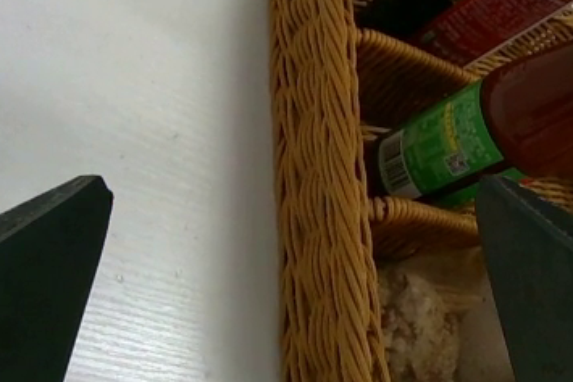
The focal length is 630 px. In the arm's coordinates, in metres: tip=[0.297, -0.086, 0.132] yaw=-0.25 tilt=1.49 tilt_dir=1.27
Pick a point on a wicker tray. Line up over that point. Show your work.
Wicker tray: at (344, 79)
Going straight down, the gripper lands at: (102, 314)
Gap right in the image ≈ 0.062 m
Gap up in the image ≈ 0.093 m
Image right, in the arm's axes = (cos(yaw), sin(yaw)) = (cos(-0.25), sin(-0.25)) = (0.969, -0.247)
Image up, in the arm's axes = (-sin(yaw), cos(yaw)) = (0.247, 0.969)
Move = gap right × image right + gap up × image up = 0.062 × (0.969, -0.247) + 0.093 × (0.247, 0.969) = (0.083, 0.075) m
New position = tip + move = (0.297, -0.086) + (0.083, 0.075) = (0.380, -0.011) m
Length of the move = √(0.083² + 0.075²) = 0.112 m
Already lined up (within 0.02 m)? 0.112 ≥ 0.02, so no
